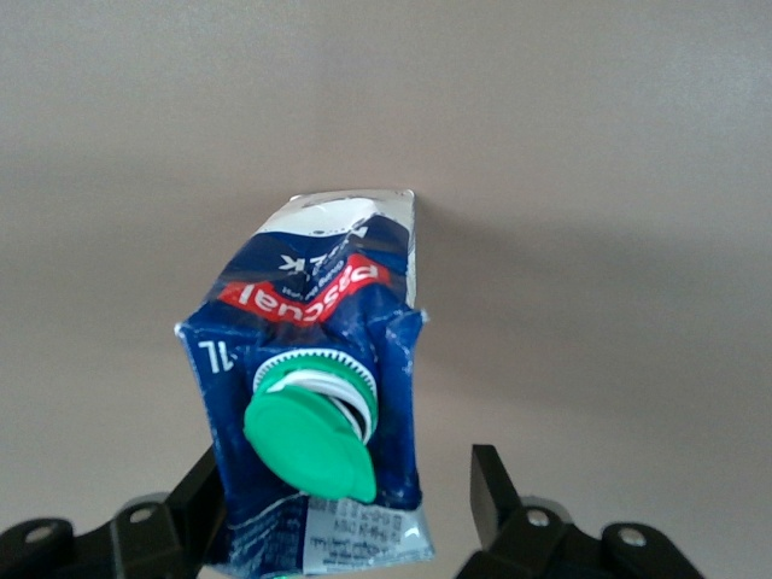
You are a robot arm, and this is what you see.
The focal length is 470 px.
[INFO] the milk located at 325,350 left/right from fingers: 4mm left.
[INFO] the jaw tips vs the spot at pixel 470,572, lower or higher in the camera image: Higher.
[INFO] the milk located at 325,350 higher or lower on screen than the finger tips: Higher.
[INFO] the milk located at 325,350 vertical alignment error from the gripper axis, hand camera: 53mm up.
